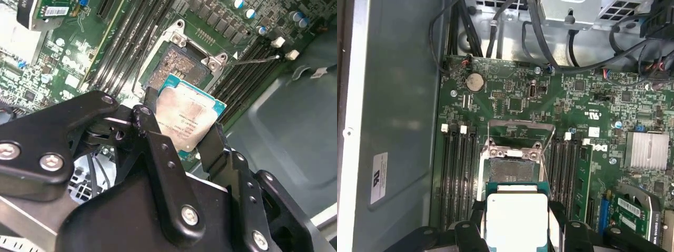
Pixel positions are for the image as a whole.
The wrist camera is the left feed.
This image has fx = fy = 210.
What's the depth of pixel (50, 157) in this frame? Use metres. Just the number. 0.064
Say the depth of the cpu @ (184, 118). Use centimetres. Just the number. 14.4
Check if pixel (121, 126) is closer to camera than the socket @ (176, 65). Yes
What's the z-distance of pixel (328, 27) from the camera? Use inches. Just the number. 7.9
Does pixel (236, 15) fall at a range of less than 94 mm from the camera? No
